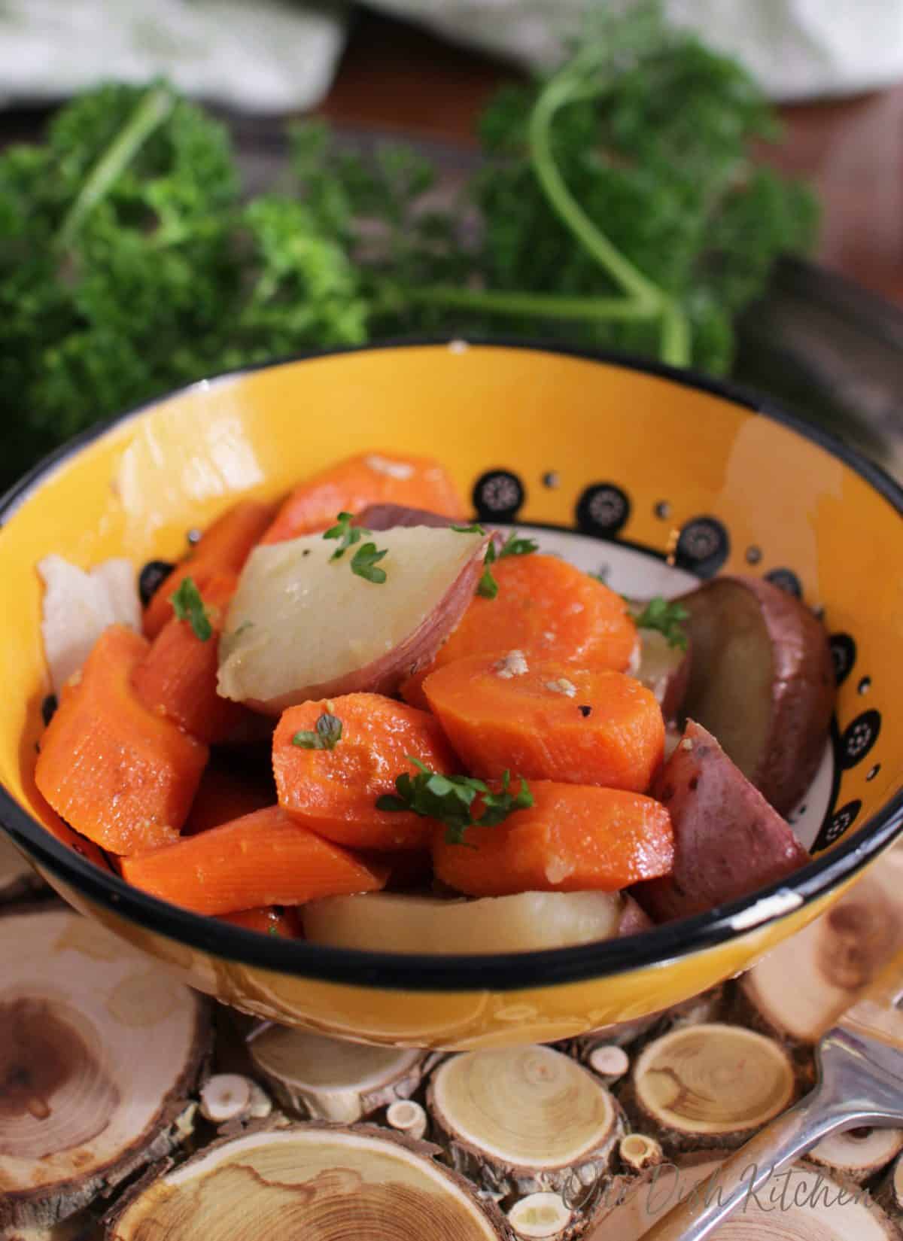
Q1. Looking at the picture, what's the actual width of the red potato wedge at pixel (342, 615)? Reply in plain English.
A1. Best guess: 28mm.

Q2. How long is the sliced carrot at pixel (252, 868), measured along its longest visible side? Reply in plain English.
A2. around 40mm

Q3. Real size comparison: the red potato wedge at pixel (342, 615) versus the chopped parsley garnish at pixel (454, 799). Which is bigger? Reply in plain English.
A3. The red potato wedge is the larger one.

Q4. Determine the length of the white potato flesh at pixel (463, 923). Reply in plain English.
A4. That's around 47mm.

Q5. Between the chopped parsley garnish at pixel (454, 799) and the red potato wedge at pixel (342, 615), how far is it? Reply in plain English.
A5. It's about 44mm.

